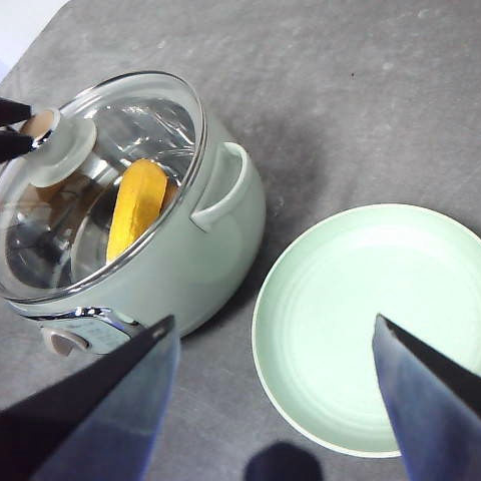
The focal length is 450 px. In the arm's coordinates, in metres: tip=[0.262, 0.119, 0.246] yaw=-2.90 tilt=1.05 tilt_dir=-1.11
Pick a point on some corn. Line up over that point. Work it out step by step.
Corn: pixel (142, 187)
Where the gripper would land: (394, 471)
Gap right in the image ~ -0.194 m
Gap up in the image ~ 0.246 m
Image right, in the arm's axes = (cos(yaw), sin(yaw)) = (cos(-2.90), sin(-2.90)) = (-0.971, -0.239)
Image up, in the arm's axes = (-sin(yaw), cos(yaw)) = (0.239, -0.971)
Move = gap right * image right + gap up * image up = -0.194 * (-0.971, -0.239) + 0.246 * (0.239, -0.971) = (0.247, -0.193) m
New position = tip + move = (0.262, 0.119) + (0.247, -0.193) = (0.509, -0.074) m
Length of the move = sqrt(0.247**2 + (-0.193)**2) = 0.313 m
Lined up already (within 0.02 m)? 0.313 >= 0.02, so no
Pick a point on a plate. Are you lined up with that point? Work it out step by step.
Plate: pixel (399, 261)
Where the gripper would land: (394, 471)
Gap right in the image ~ 0.030 m
Gap up in the image ~ 0.155 m
Image right, in the arm's axes = (cos(yaw), sin(yaw)) = (cos(-2.90), sin(-2.90)) = (-0.971, -0.239)
Image up, in the arm's axes = (-sin(yaw), cos(yaw)) = (0.239, -0.971)
Move = gap right * image right + gap up * image up = 0.030 * (-0.971, -0.239) + 0.155 * (0.239, -0.971) = (0.008, -0.158) m
New position = tip + move = (0.262, 0.119) + (0.008, -0.158) = (0.270, -0.039) m
Length of the move = sqrt(0.008**2 + (-0.158)**2) = 0.158 m
Lined up (within 0.02 m)? 0.158 >= 0.02, so no
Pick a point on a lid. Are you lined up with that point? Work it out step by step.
Lid: pixel (46, 215)
Where the gripper would land: (394, 471)
Gap right in the image ~ -0.307 m
Gap up in the image ~ 0.241 m
Image right, in the arm's axes = (cos(yaw), sin(yaw)) = (cos(-2.90), sin(-2.90)) = (-0.971, -0.239)
Image up, in the arm's axes = (-sin(yaw), cos(yaw)) = (0.239, -0.971)
Move = gap right * image right + gap up * image up = -0.307 * (-0.971, -0.239) + 0.241 * (0.239, -0.971) = (0.356, -0.161) m
New position = tip + move = (0.262, 0.119) + (0.356, -0.161) = (0.618, -0.042) m
Length of the move = sqrt(0.356**2 + (-0.161)**2) = 0.391 m
Lined up (within 0.02 m)? 0.391 >= 0.02, so no
